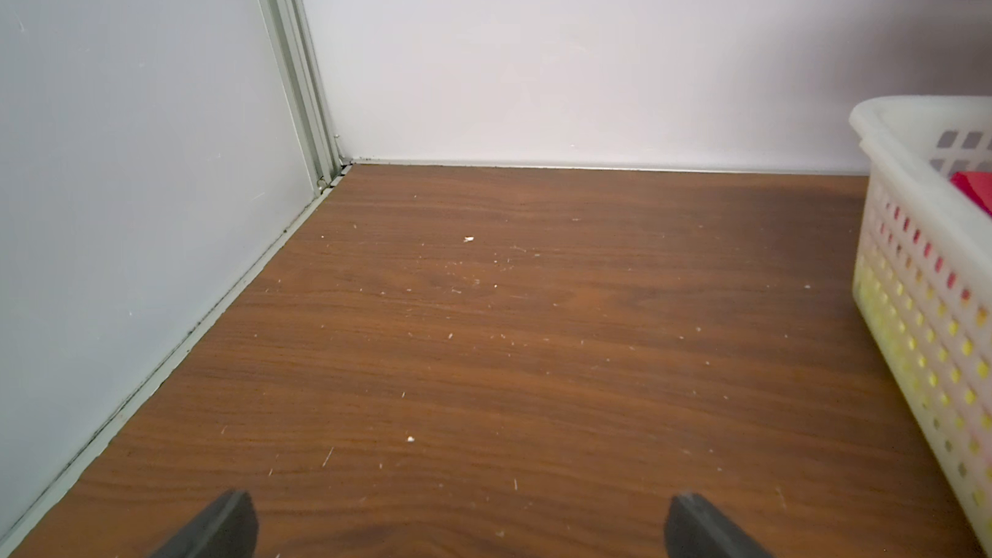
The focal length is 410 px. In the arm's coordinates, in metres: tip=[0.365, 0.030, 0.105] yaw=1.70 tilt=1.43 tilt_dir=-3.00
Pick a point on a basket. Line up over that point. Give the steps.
Basket: at (950, 287)
Going straight down, the gripper lands: below the image
Gap right in the image ≈ 0.194 m
Gap up in the image ≈ 0.082 m
Image right, in the arm's axes = (cos(yaw), sin(yaw)) = (cos(1.70), sin(1.70)) = (-0.129, 0.992)
Image up, in the arm's axes = (-sin(yaw), cos(yaw)) = (-0.992, -0.129)
Move = gap right × image right + gap up × image up = 0.194 × (-0.129, 0.992) + 0.082 × (-0.992, -0.129) = (-0.106, 0.182) m
Target = tip + move = (0.365, 0.030) + (-0.106, 0.182) = (0.259, 0.212) m
Length of the move = √((-0.106)² + 0.182²) = 0.211 m
Already lined up (within 0.02 m)? 0.211 ≥ 0.02, so no
